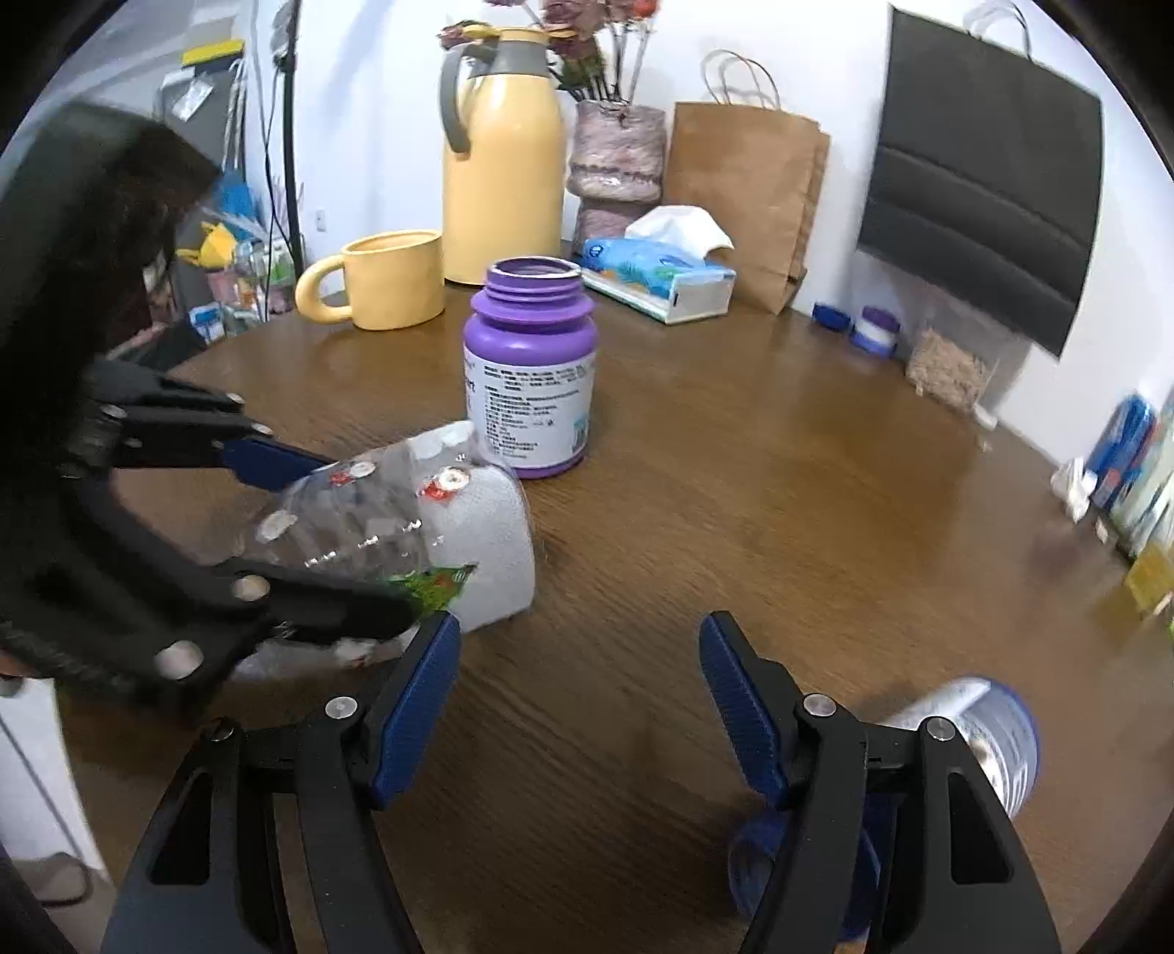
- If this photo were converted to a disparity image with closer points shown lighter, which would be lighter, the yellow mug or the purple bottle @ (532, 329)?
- The purple bottle.
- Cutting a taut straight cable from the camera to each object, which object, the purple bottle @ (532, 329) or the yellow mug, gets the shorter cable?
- The purple bottle.
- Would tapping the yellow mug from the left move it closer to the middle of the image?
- Yes.
